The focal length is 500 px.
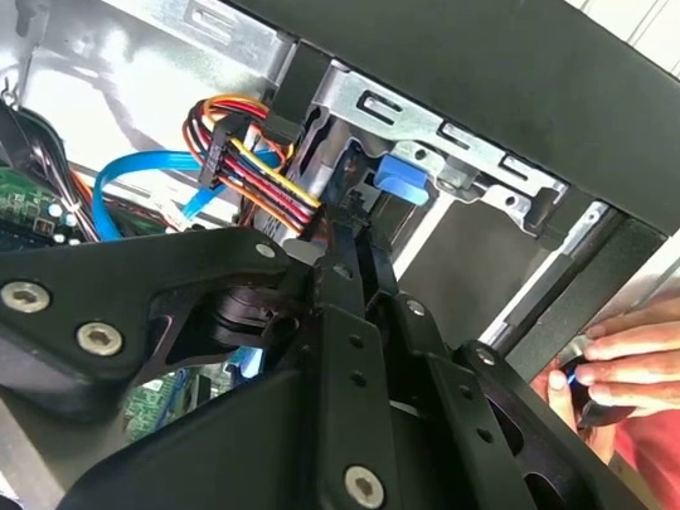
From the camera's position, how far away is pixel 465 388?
95 millimetres

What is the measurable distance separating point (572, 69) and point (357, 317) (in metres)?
0.088

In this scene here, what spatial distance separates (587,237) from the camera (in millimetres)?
165

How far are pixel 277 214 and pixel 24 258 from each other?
92mm

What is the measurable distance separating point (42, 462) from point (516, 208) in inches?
5.94

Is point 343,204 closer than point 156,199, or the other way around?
point 343,204

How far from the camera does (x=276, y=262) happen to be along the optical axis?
0.371 feet

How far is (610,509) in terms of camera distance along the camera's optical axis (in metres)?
0.084

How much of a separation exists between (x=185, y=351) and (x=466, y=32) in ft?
0.331

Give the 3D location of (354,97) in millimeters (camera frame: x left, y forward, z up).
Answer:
(-4, 132, 41)

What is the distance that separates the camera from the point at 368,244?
0.514 ft

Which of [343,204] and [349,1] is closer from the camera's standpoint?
[349,1]

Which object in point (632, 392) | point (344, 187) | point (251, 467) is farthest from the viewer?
point (632, 392)

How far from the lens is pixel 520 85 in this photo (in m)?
0.133

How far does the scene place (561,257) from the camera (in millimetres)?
170

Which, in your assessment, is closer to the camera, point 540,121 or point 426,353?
point 426,353

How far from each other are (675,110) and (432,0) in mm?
76

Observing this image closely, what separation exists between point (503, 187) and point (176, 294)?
0.375ft

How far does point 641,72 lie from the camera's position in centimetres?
13.5

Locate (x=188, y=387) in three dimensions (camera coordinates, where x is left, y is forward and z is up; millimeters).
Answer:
(108, 348, -94)

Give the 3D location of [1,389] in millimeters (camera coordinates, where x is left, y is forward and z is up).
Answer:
(45, 64, -18)

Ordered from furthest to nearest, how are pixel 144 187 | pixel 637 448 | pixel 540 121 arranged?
1. pixel 637 448
2. pixel 144 187
3. pixel 540 121

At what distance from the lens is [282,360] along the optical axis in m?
0.095
